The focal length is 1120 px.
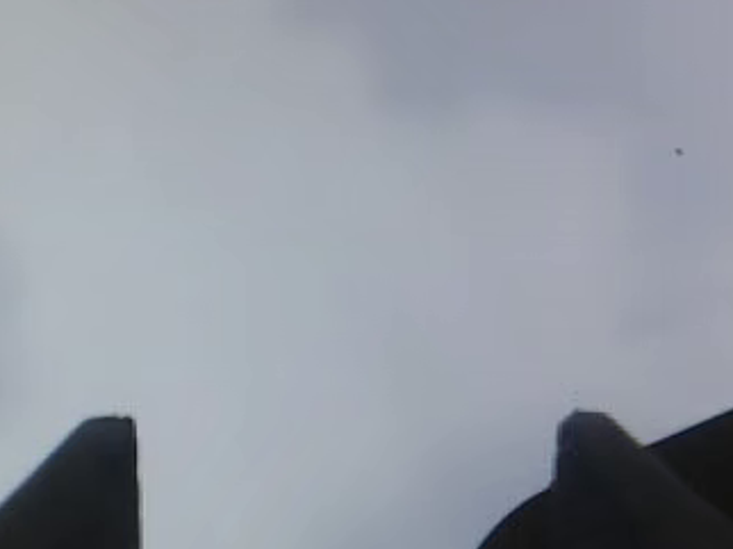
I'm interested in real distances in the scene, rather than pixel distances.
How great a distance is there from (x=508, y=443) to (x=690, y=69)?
11.4cm

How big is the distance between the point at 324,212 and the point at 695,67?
0.110m

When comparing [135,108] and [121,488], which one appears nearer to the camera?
[121,488]

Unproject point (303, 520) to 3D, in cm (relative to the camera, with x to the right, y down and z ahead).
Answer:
(-1.7, 6.5, 30.2)

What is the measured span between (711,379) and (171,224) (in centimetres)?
15.2

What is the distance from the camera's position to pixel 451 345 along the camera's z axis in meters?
0.305

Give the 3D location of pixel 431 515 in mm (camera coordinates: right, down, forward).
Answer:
(17, 64, 305)

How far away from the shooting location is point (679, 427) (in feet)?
1.020

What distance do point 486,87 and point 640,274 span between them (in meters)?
0.066

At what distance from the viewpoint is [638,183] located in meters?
0.308

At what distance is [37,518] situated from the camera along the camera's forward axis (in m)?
0.094

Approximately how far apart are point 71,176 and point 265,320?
0.064 meters

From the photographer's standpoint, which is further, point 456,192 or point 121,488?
point 456,192

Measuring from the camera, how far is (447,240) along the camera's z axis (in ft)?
0.998

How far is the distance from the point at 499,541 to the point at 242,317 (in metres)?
0.093

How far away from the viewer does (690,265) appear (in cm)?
31.0

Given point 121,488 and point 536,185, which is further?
point 536,185

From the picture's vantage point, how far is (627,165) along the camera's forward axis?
1.011 ft

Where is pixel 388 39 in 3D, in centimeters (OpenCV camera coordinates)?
(0.6, -6.4, 30.2)

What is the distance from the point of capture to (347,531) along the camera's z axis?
0.303m

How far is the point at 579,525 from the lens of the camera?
0.361ft
